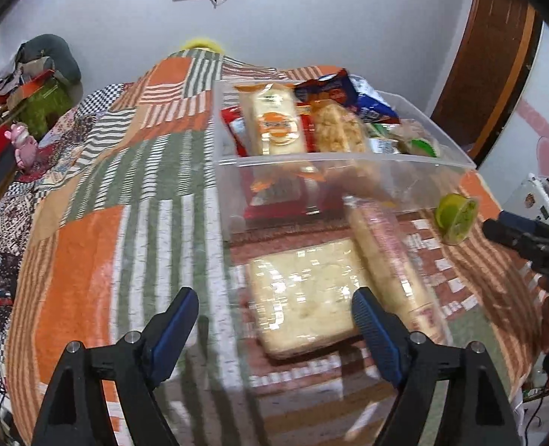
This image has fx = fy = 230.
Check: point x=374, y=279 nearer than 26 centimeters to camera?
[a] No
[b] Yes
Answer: [b]
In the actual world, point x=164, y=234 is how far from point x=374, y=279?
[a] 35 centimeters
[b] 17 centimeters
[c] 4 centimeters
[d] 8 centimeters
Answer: [b]
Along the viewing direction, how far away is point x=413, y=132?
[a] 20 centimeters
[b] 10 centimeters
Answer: [a]
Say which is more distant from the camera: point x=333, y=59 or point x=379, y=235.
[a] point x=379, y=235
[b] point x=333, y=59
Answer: [b]
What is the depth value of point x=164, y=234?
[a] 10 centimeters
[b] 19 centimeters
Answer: [b]
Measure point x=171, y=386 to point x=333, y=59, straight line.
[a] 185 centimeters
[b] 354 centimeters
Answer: [a]
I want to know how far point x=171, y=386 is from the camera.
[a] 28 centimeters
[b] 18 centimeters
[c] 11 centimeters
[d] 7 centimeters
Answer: [c]
